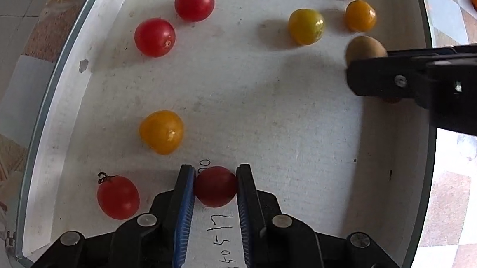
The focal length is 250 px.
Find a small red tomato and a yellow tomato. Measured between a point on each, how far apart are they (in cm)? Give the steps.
Small red tomato: at (153, 34), depth ≈ 12.6 cm
Yellow tomato: at (160, 131), depth ≈ 11.4 cm
Gap across the image ≈ 5.0 cm
Depth gap = 12.6 − 11.4 = 1.2 cm
Distance = √(gap across the image² + depth gap²) = √(5.0² + 1.2²) = 5.1 cm
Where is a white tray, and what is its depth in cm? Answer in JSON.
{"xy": [346, 163], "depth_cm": 13.1}
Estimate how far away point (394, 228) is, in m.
0.11
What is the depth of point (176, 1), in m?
0.13
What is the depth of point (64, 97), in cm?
11.9
